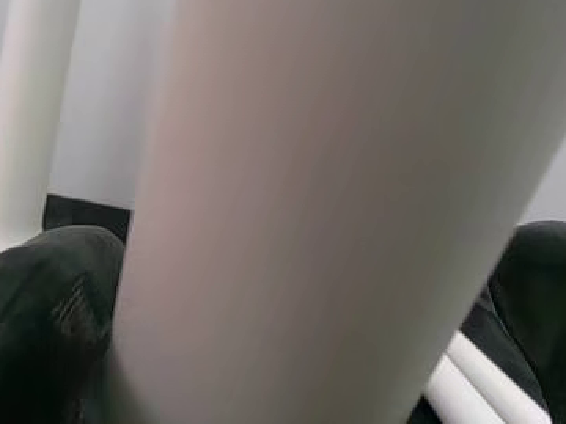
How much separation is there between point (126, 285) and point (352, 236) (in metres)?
0.029

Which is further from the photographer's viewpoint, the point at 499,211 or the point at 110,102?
the point at 110,102

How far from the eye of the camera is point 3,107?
317mm

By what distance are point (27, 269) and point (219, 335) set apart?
0.024 m

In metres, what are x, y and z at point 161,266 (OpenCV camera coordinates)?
(-0.013, 0.006, 0.066)

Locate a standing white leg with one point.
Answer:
(356, 137)

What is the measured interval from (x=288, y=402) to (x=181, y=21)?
40mm

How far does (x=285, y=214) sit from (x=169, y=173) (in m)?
0.013

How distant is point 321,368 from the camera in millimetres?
65

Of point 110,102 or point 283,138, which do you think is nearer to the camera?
point 283,138

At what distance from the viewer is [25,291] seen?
0.221ft

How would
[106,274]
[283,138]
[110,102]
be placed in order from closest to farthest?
[283,138], [106,274], [110,102]

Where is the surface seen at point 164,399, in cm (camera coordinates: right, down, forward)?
(-1.3, 2.1, 7.0)

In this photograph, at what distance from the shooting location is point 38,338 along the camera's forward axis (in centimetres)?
6.5

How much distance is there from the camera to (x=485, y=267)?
0.219ft

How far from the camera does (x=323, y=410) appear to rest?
67 millimetres

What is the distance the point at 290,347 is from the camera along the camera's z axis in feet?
0.207

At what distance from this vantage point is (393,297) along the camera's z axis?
62 mm
